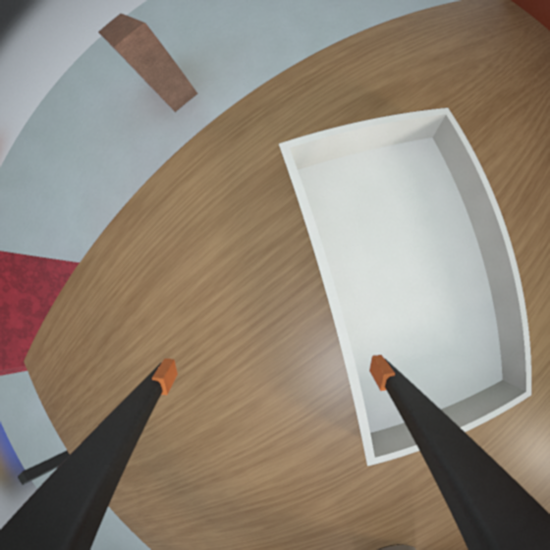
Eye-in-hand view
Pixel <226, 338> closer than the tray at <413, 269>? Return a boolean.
False
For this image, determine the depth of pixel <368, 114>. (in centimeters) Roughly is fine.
About 19 centimeters.
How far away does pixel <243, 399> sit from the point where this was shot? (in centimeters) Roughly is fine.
Its depth is about 20 centimeters.
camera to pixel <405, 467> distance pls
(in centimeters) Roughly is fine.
Approximately 16 centimeters.
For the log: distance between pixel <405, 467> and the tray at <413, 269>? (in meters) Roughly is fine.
They're about 0.17 meters apart.
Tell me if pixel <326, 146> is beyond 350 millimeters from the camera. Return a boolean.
False
